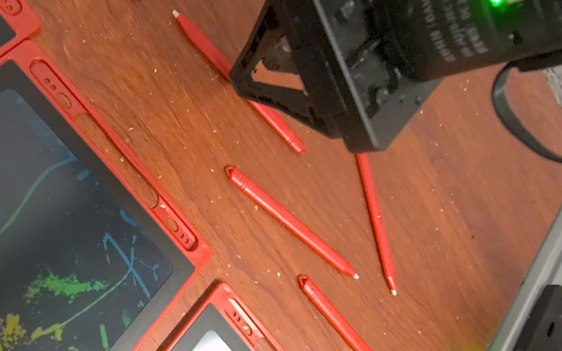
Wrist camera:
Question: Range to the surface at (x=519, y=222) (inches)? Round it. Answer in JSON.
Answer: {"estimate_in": 17}

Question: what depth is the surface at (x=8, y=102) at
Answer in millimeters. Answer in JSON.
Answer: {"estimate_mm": 179}

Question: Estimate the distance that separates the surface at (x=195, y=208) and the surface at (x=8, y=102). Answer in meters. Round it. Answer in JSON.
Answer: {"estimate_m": 0.11}

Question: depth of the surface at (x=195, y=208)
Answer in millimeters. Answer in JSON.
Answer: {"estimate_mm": 230}

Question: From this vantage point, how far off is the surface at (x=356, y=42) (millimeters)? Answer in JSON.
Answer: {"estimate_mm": 180}

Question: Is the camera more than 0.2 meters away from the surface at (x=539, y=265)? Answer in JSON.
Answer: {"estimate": true}

